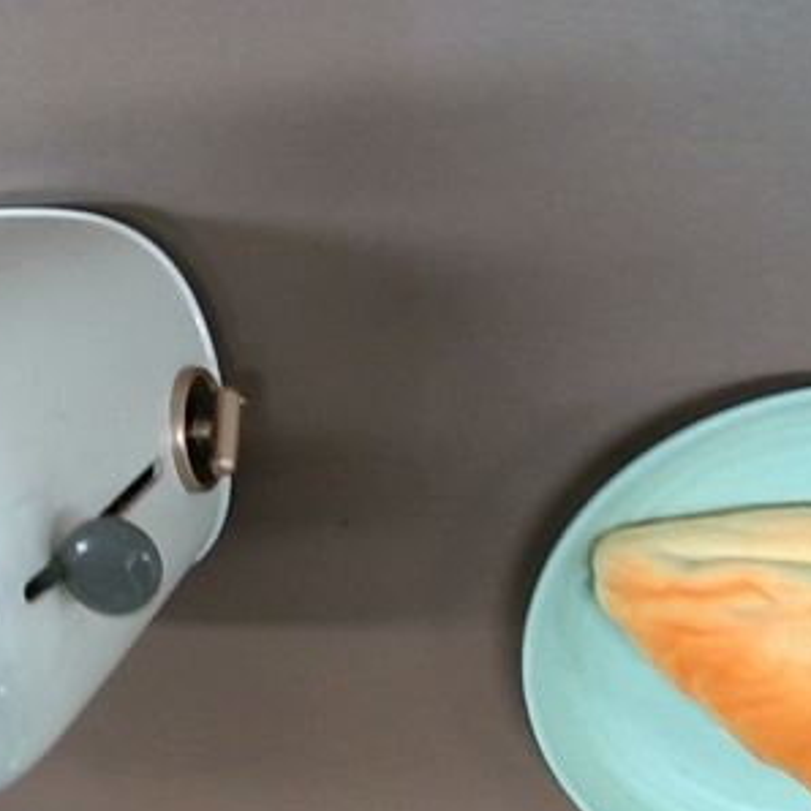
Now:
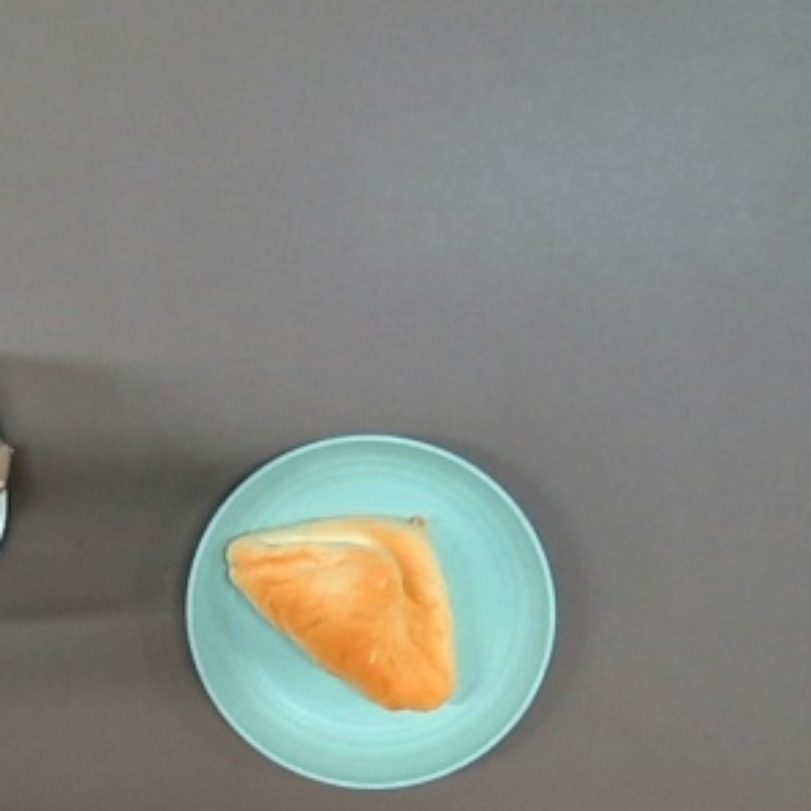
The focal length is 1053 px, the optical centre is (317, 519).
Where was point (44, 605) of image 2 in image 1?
[289, 607]
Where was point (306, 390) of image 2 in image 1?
[757, 284]
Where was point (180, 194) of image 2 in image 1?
out of view
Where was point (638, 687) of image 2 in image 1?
out of view
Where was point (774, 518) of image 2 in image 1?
out of view
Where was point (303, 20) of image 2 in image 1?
out of view
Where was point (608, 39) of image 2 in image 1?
out of view
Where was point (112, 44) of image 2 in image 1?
out of view
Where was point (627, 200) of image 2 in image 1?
out of view
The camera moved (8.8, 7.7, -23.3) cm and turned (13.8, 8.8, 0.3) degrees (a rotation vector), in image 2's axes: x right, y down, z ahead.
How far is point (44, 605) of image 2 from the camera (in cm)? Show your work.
Same point in image 1: (289, 607)
Lens distortion: small
With the camera's turn undone = (289, 607) rotated by (-13.8, -8.8, -0.3) degrees = (120, 878)
Parallax in y = 878 - 605 = 273 px
Pixels from centre = 878 - 519 = 359 px
Depth = (focal length × move down - pixels from centre × move ahead) / parallax = (1053 × 7.7 - 359 × (-23.3)) / 273 = (8108.1 - (-8364.7)) / 273 = 16472.8 / 273 = 60.3 cm
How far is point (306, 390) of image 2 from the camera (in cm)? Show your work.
Same point in image 1: (757, 284)
Lens distortion: small
With the camera's turn undone = (757, 284) rotated by (-13.8, -8.8, -0.3) degrees = (568, 545)
Parallax in x = 568 - 306 = 262 px
Pixels from centre = 568 - 317 = 251 px
Depth = (focal length × move right - pixels from centre × move ahead) / parallax = (1053 × 8.8 - 251 × (-23.3)) / 262 = (9266.4 - (-5848.3)) / 262 = 15114.7 / 262 = 57.7 cm
